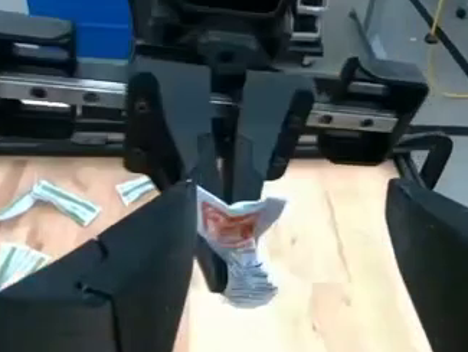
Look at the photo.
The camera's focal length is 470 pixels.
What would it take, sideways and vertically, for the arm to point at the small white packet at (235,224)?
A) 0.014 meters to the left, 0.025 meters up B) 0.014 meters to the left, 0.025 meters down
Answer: B)
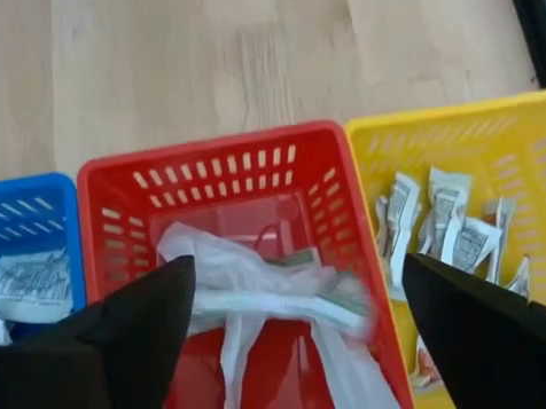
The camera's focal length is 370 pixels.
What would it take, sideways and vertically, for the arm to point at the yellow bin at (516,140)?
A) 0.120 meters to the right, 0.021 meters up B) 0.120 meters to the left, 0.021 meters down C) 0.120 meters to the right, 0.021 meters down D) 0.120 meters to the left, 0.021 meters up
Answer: A)
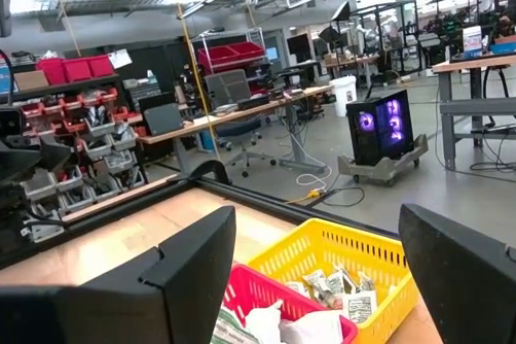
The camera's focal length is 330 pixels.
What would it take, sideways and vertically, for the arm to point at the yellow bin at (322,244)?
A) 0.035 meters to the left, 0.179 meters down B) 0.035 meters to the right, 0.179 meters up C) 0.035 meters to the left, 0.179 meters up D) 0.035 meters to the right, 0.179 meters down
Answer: D)
